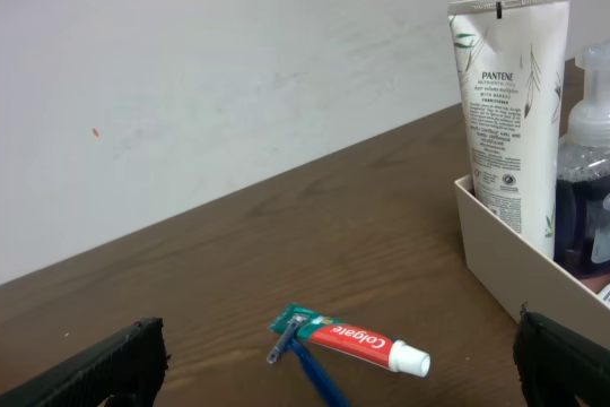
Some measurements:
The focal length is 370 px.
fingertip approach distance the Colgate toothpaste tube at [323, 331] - 149 millimeters
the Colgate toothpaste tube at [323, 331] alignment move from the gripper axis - 7 millimeters to the left / 149 millimeters down
